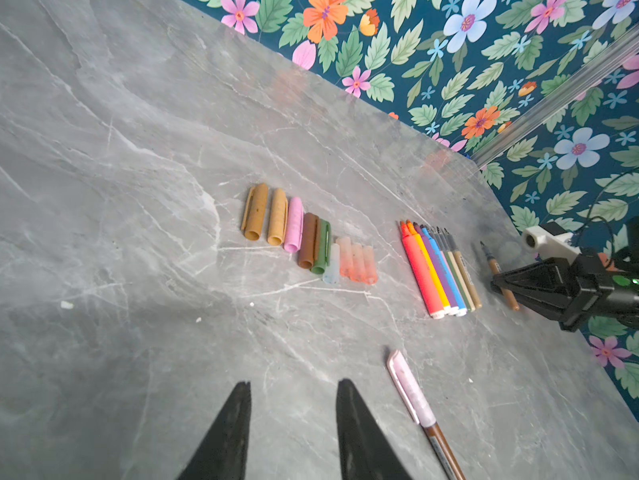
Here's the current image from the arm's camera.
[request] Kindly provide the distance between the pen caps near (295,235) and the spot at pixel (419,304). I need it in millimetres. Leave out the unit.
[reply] 174
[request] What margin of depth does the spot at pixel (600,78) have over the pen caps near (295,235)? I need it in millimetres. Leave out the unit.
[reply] 419
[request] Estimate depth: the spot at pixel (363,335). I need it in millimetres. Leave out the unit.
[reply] 248
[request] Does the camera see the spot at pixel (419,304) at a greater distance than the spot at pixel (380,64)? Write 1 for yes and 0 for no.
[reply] 0
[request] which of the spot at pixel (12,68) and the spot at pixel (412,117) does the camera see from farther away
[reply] spot at pixel (412,117)
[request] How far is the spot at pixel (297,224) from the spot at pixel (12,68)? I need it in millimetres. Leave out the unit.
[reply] 239
